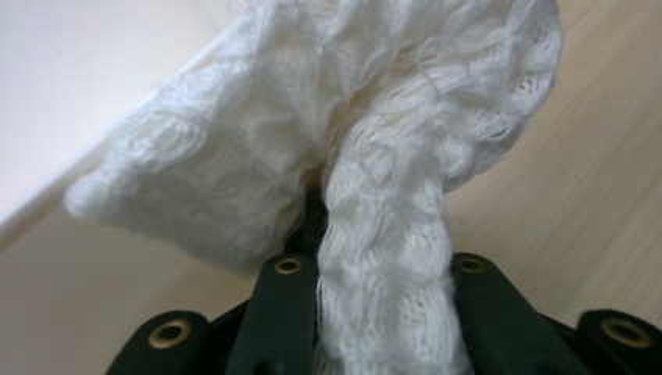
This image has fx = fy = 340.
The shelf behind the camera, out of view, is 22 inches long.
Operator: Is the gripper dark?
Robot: Yes, it is dark.
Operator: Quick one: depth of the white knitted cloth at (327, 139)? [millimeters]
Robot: Approximately 85 mm
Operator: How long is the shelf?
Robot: 22 inches.
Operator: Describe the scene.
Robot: A dark gripper with brass-colored rings at its joints is at the bottom of the view, with a white knitted fabric between its fingers. The fabric bends over to the left above a light wood-look surface. A plain white area fills the upper left.
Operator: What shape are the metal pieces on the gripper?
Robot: They are round rings with a hole in the middle.
